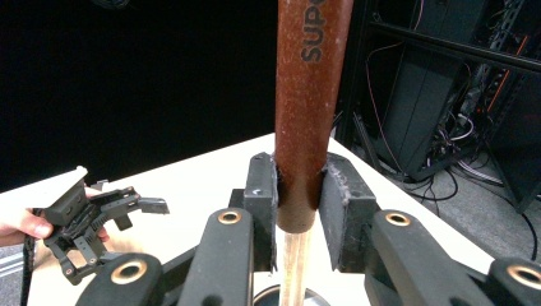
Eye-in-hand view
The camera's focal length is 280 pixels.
Question: Which of the two, the spot at 507,218 or the reddish-brown handle at 309,107, is further from the camera?
Answer: Probably the spot at 507,218.

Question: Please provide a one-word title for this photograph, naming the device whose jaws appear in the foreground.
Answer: Gripper

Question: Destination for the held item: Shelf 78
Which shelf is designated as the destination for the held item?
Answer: The held item should go to Shelf 78.

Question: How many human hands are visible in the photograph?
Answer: One hand

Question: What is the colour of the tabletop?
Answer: The tabletop is white.

